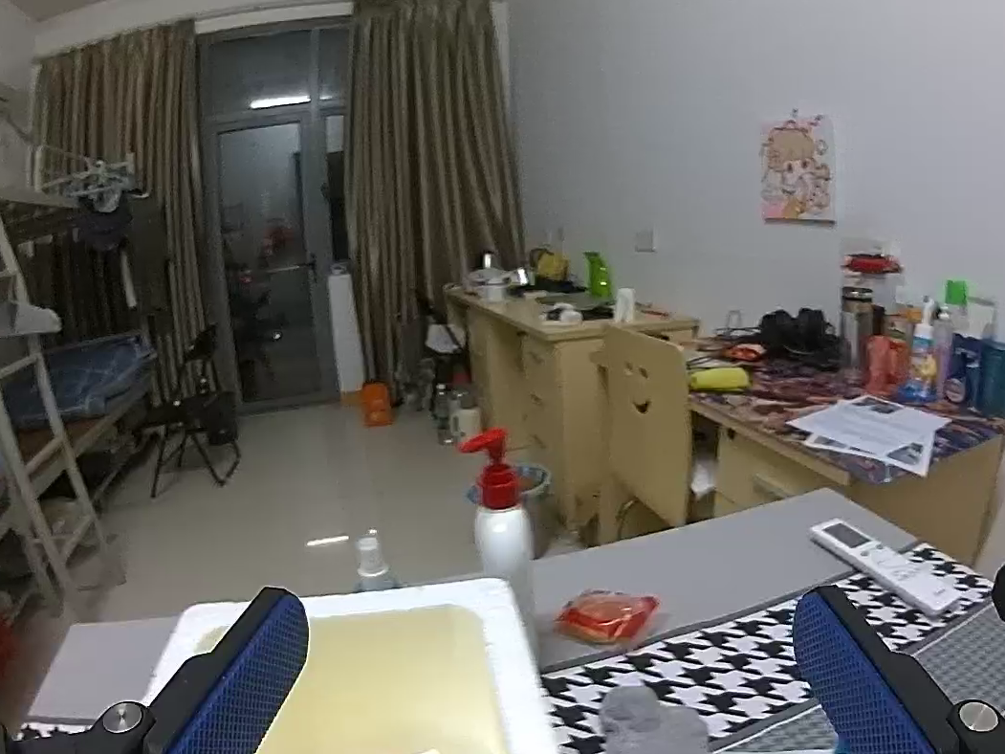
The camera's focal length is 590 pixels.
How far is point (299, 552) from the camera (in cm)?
199.8
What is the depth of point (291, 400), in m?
3.73
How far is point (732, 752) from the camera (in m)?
0.32
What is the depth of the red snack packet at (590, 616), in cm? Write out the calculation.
Physical size ~ 7.5 cm
Edges: (559, 613), (648, 623)
Size in the image = sqrt((648 - 559)**2 + (623 - 613)**2) = 90 px
Depth = focal length * physical size / size in the image = 590 * 7.5 / 90 = 49.2 cm
